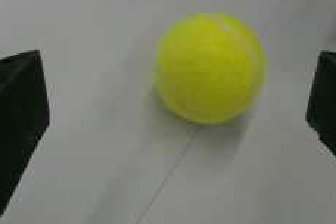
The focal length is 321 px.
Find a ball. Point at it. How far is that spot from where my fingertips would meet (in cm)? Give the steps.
Where the fingertips would meet: at (171, 81), depth ≈ 10.8 cm
Ball: at (209, 67), depth ≈ 16.4 cm
Ahead = object depth - fingertip depth = 16.4 - 10.8 = 5.6 cm
Right of the fingertips ≈ 2.2 cm
Down from the fingertips ≈ -1.0 cm
Distance = sqrt(ahead^2 + right^2 + down^2) = sqrt(5.6^2 + 2.2^2 + (-1.0)^2) = 6.1 cm
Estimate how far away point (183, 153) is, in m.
0.20
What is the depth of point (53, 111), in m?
0.20
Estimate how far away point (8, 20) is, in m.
0.23
